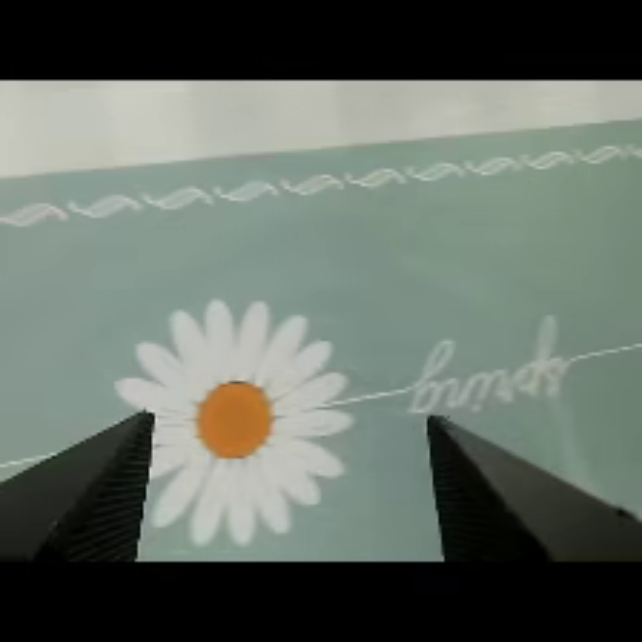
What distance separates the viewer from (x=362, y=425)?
0.355m

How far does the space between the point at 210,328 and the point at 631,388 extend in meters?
0.246

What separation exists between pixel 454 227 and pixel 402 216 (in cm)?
3.0

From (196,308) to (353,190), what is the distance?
0.336 feet

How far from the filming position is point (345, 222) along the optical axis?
356mm

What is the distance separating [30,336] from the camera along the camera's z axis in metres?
0.316

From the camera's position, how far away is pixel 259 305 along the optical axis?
0.343m

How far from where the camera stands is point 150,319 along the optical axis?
33.0cm

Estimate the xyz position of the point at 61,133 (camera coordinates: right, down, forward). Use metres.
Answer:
(-0.111, -0.093, 0.322)

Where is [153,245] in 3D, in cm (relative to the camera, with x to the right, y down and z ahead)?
(-7.0, -4.2, 33.1)

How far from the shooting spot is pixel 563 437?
38.6 cm

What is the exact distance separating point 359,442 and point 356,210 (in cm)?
12.0

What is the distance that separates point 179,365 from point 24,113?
0.137 m

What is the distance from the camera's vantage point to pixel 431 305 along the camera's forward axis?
0.367 metres

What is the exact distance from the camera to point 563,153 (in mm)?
388

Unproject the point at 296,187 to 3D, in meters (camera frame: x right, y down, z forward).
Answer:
(-0.001, -0.073, 0.350)

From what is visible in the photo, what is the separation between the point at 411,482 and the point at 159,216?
187 mm

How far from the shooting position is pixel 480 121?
375 mm
